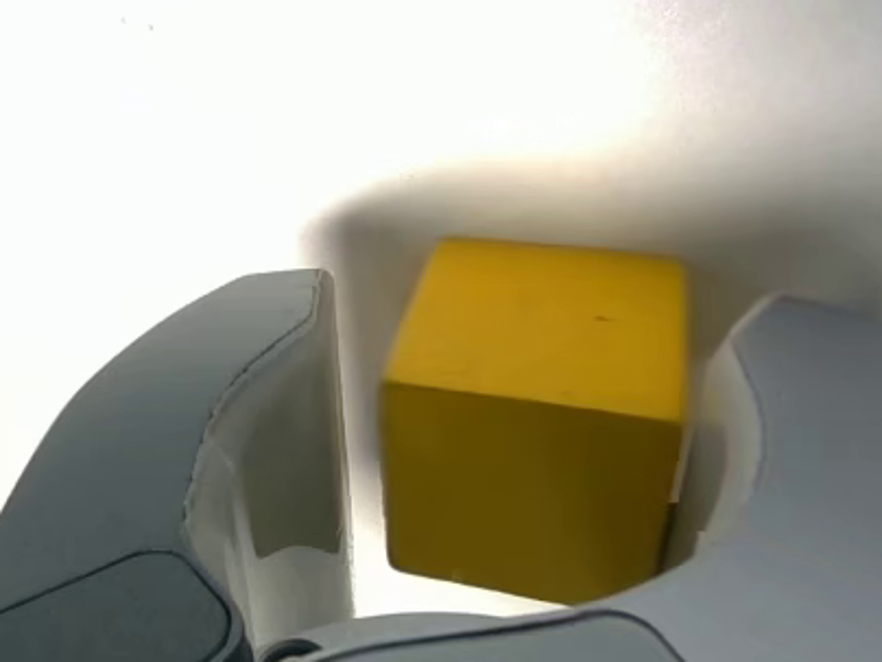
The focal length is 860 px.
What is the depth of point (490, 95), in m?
0.129
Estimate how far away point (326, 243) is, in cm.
15.5
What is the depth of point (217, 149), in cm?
15.0
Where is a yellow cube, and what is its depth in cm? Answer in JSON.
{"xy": [535, 383], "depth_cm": 11.3}
